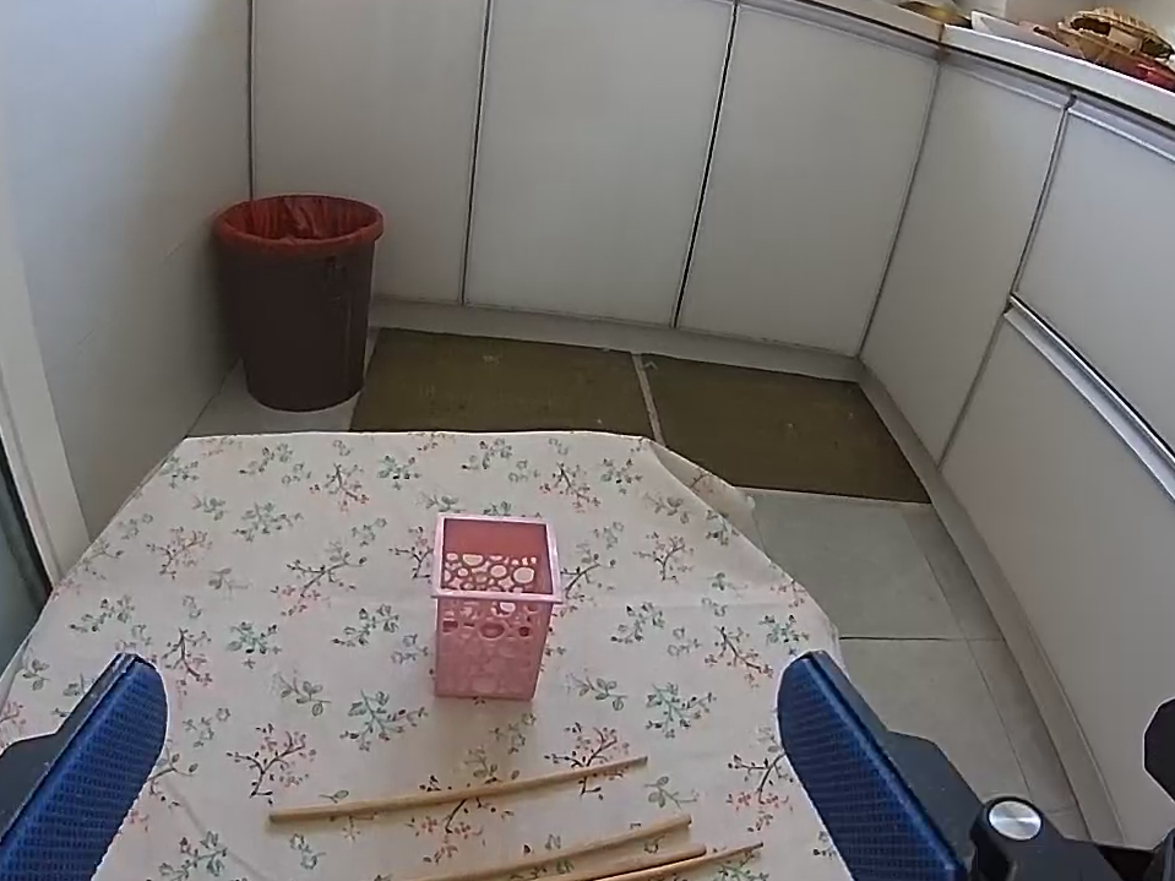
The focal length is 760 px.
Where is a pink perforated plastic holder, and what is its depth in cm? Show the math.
Pixel: (487, 646)
Edges: (492, 697), (500, 517)
Size in the image = √((500 - 492)² + (697 - 517)²) = 180 px
True size ≈ 11.9 cm
Depth = focal length × true size / size in the image = 760 × 11.9 / 180 = 50.2 cm
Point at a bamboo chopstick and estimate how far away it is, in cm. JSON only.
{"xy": [582, 773], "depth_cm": 44.3}
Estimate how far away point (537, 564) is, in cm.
49.4
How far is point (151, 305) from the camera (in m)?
0.943
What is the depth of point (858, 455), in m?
1.249
